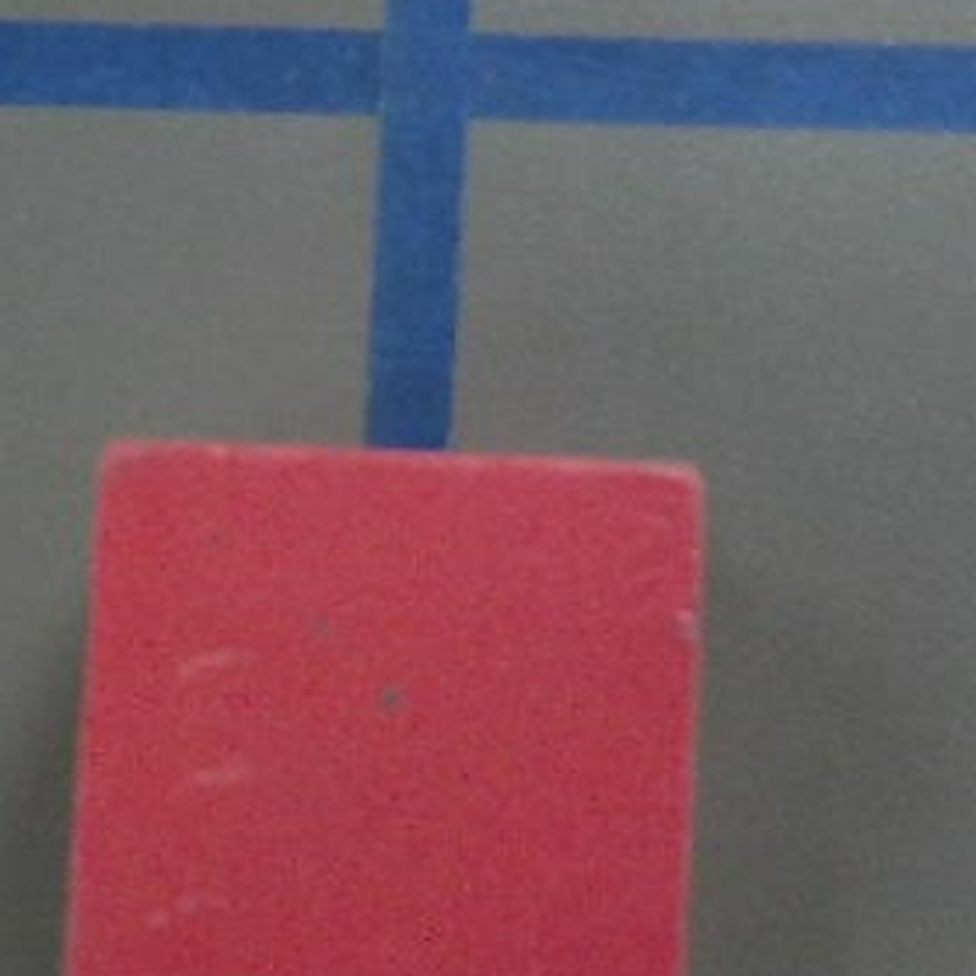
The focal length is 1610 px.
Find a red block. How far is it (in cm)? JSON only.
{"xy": [386, 736], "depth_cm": 13.4}
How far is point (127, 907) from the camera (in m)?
0.134
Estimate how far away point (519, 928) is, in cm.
13.2
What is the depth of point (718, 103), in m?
0.185
